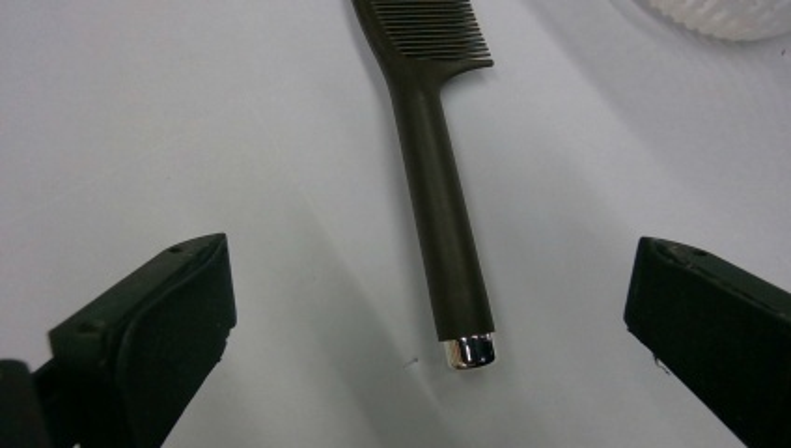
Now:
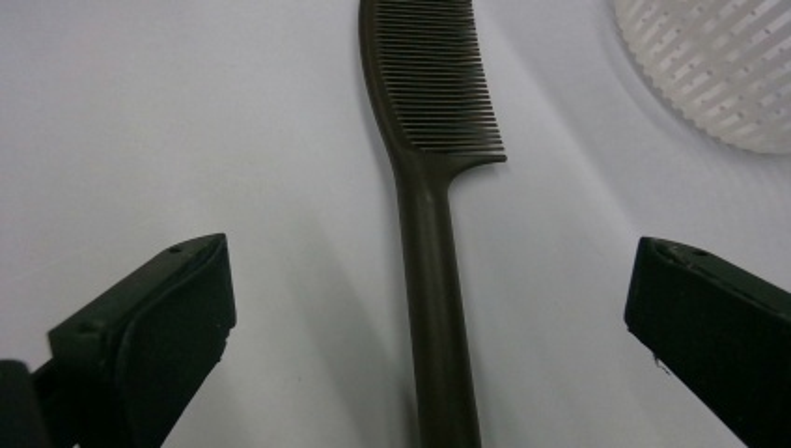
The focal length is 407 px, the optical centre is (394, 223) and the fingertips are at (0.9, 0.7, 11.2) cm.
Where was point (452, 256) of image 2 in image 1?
[452, 166]
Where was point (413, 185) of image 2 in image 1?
[406, 88]
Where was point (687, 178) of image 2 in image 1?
[669, 71]
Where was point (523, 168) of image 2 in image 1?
[510, 74]
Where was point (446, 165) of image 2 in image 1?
[436, 69]
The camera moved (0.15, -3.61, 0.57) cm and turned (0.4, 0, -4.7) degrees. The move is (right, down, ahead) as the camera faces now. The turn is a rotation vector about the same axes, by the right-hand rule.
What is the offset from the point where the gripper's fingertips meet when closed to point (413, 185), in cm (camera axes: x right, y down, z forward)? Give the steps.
Match in image 1: (406, 88)
Lens distortion: small
Without the rotation = (406, 88) rotated by (-0.4, 0, 4.7) degrees = (417, 93)
Shift in y = 93 - 185 = -92 px
Pixels from centre = 93 - 223 = -130 px
Depth = (focal length * move down - pixels from centre * move ahead) / shift = (407 * (-3.61) - (-130) * 0.57) / (-92) = (-1469.27 - (-74.1)) / (-92) = -1395.17 / (-92) = 15.2 cm
Right of the camera = (x - centre x) * depth / focal length = (413 - 394) * 15.2 / 407 = 0.7 cm
Down from the camera = (y - centre y) * depth / focal length = (185 - 223) * 15.2 / 407 = -1.4 cm
Offset = (right, down, depth) - fingertips = (0.7, -1.4, 15.2) - (0.9, 0.7, 11.2) = (-0.2, -2.1, 4.0) cm
Is that point where the fingertips would close? no
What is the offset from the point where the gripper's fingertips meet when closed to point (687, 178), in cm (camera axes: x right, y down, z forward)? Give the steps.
Match in image 1: (669, 71)
Lens distortion: small
Without the rotation = (669, 71) rotated by (-0.4, 0, 4.7) degrees = (680, 97)
Shift in y = 97 - 178 = -81 px
Pixels from centre = 97 - 223 = -126 px
Depth = (focal length * move down - pixels from centre * move ahead) / shift = (407 * (-3.61) - (-126) * 0.57) / (-81) = (-1469.27 - (-71.82)) / (-81) = -1397.45 / (-81) = 17.3 cm
Right of the camera = (x - centre x) * depth / focal length = (687 - 394) * 17.3 / 407 = 12.5 cm
Down from the camera = (y - centre y) * depth / focal length = (178 - 223) * 17.3 / 407 = -1.9 cm
Offset = (right, down, depth) - fingertips = (12.5, -1.9, 17.3) - (0.9, 0.7, 11.2) = (11.6, -2.6, 6.1) cm
Is that point where the fingertips would close? no
